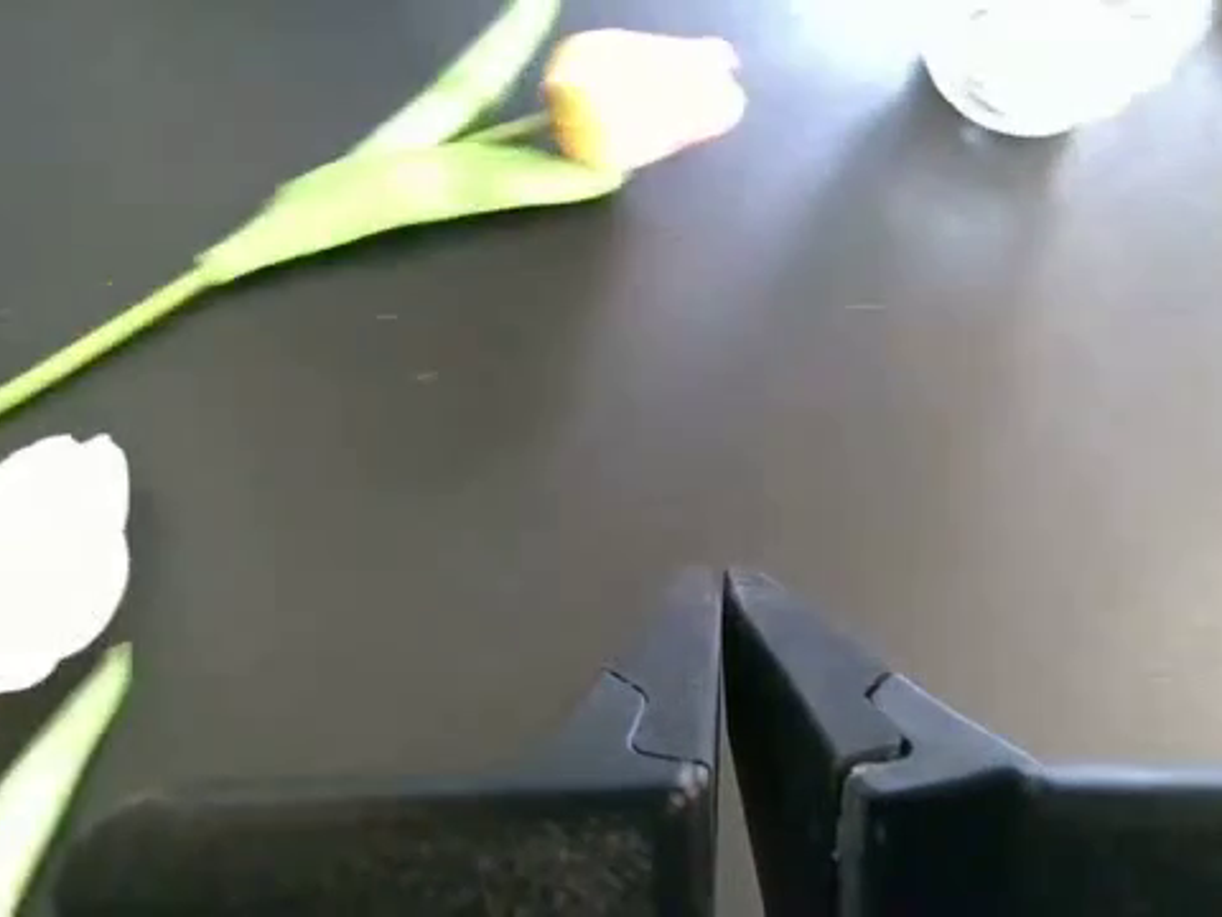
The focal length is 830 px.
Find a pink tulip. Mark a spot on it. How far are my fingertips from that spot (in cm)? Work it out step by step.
Where the fingertips would meet: pixel (736, 602), depth ≈ 10.9 cm
Pink tulip: pixel (640, 95), depth ≈ 20.5 cm
Forward = object depth - fingertip depth = 20.5 - 10.9 = 9.6 cm
Right of the fingertips ≈ -1.4 cm
Down from the fingertips ≈ -10.9 cm
Straight-line distance = √(forward² + right² + down²) = √(9.6² + (-1.4)² + (-10.9)²) = 14.6 cm
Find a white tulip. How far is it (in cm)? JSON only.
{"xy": [3, 566], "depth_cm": 14.4}
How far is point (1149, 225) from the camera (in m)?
0.265
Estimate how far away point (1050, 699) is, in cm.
20.0
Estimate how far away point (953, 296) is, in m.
0.240
